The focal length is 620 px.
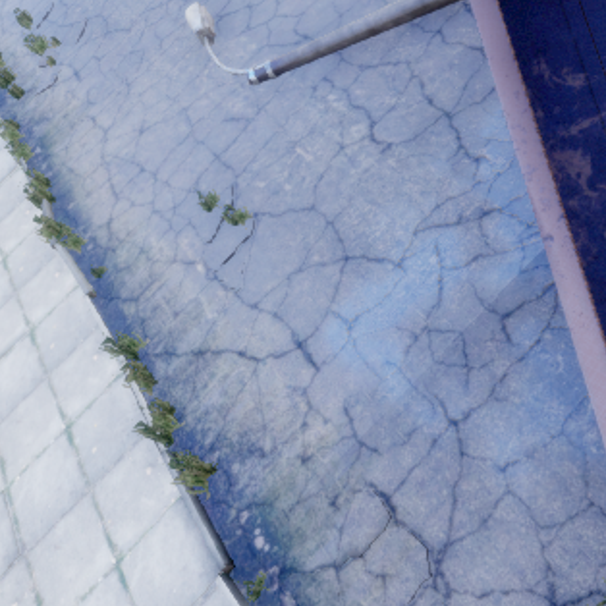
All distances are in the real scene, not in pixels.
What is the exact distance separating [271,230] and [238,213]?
502 millimetres

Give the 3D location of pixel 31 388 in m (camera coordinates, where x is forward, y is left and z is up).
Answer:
(8.88, 3.60, -1.09)

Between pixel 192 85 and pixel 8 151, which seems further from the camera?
pixel 8 151

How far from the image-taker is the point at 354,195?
24.3 feet

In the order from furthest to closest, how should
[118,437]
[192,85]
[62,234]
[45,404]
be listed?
[192,85]
[62,234]
[45,404]
[118,437]

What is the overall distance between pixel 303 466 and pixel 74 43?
11280 millimetres

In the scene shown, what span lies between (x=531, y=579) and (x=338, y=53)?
23.4 ft

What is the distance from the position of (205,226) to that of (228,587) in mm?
4455

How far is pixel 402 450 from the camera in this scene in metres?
5.77

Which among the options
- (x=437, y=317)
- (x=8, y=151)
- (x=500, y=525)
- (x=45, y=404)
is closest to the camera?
(x=500, y=525)

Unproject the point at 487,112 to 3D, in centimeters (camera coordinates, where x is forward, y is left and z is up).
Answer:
(691, -218, 226)

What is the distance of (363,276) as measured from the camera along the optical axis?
6.83 m

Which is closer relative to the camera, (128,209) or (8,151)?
(128,209)

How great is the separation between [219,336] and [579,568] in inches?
177

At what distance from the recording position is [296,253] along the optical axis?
295 inches

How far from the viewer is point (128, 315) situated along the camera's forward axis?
854cm

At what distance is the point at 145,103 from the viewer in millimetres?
10812

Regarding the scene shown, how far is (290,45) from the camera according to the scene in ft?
31.0

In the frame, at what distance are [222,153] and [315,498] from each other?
5238 mm

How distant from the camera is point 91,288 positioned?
9.14 meters

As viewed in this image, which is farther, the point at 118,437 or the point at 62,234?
the point at 62,234

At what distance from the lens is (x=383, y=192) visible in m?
7.20

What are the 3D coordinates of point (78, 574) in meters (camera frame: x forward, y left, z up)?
(7.11, 2.32, -2.81)
